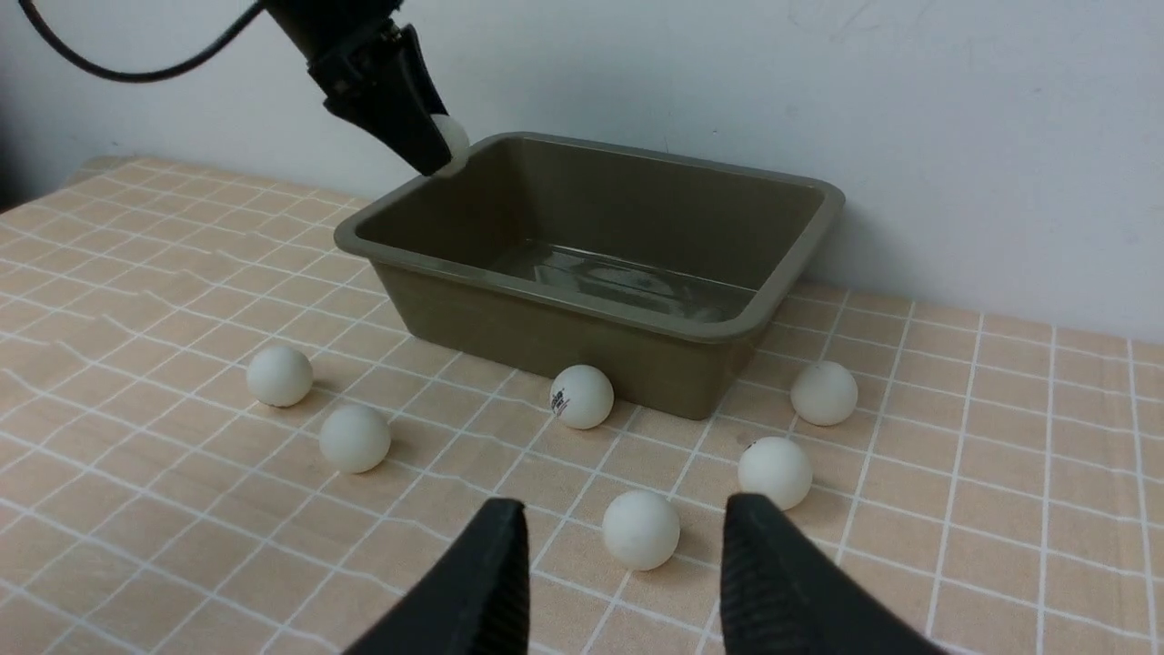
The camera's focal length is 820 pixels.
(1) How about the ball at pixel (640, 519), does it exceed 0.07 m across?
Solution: no
